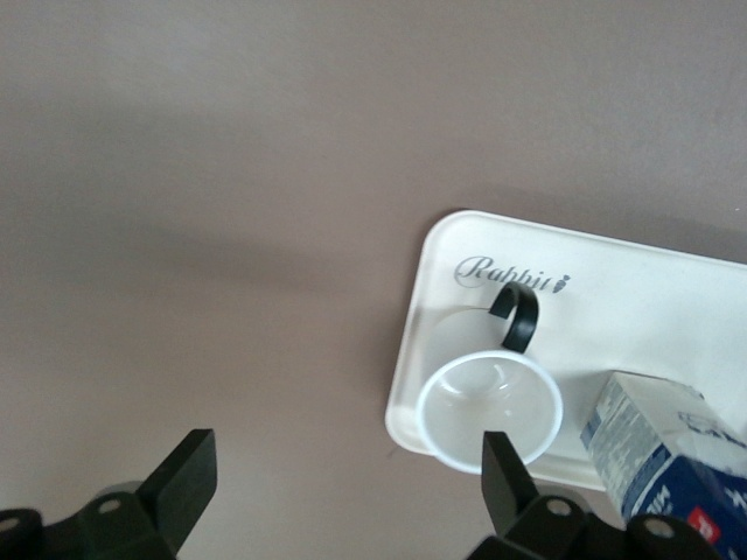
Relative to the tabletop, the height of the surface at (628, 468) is 85 mm.
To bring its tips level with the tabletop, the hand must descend 213 mm.
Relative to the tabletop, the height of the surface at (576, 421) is 0 mm.
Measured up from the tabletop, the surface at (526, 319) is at 73 mm.
